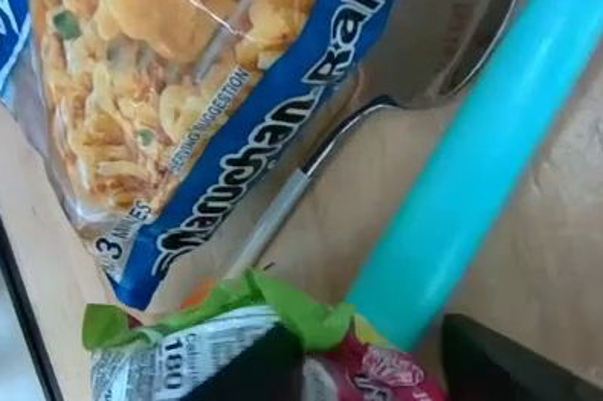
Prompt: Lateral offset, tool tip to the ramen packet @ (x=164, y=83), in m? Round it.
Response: 0.04 m left.

